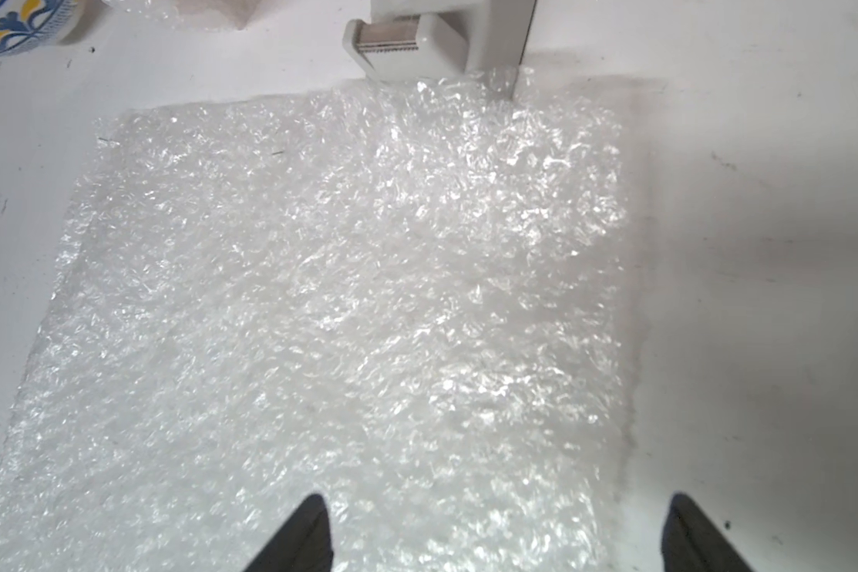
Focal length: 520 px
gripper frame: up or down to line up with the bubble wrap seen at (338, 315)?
down
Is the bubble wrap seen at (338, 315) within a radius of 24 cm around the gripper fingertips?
yes
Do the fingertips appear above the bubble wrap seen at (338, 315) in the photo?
no
